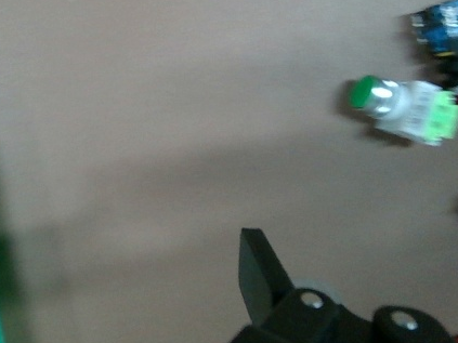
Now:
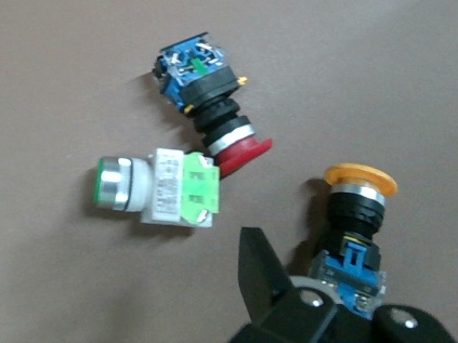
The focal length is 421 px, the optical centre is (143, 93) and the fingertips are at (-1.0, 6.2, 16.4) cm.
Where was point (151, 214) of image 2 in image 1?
[399, 126]
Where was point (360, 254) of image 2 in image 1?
out of view
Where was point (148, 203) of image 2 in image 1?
[399, 118]
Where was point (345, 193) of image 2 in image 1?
out of view
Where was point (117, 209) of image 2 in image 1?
[370, 115]
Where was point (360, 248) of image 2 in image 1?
out of view
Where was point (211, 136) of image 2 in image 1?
out of view
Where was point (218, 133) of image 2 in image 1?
out of view
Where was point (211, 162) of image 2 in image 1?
[455, 101]
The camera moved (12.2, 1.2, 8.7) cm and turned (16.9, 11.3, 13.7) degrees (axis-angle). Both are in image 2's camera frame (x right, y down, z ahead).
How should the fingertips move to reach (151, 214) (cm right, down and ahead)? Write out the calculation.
Match in image 1: (399, 126)
Lens distortion: small
Without the rotation = (399, 126) rotated by (-16.9, -11.3, -13.7) degrees = (320, 196)
Disparity in x = 320 − 151 = 169 px
Pixels from centre = 320 − 143 = 177 px
Depth = (focal length × move right − pixels from centre × move ahead) / disparity = (421 × 12.2 − 177 × 8.7) / 169 = (5136.2 − 1539.9) / 169 = 3596.3 / 169 = 21.3 cm
Right of the camera = (x − centre x) × depth / focal length = (151 − 143) × 21.3 / 421 = 0.4 cm
Down from the camera = (y − centre y) × depth / focal length = (214 − 93) × 21.3 / 421 = 6.1 cm
From the fingertips = (right, down, depth) − fingertips = (0.4, 6.1, 21.3) − (-1.0, 6.2, 16.4) = (1.4, -0.1, 4.9) cm
Between the fingers? no
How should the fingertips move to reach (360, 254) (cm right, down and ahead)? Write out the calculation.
Match in image 1: out of view, so can't triangulate
Depth ≈ 20.8 cm
Right of the camera ≈ 10.8 cm
Down from the camera ≈ 8.1 cm
From the fingertips = (right, down, depth) − fingertips = (10.8, 8.1, 20.8) − (-1.0, 6.2, 16.4) = (11.8, 1.9, 4.4) cm
Between the fingers? no
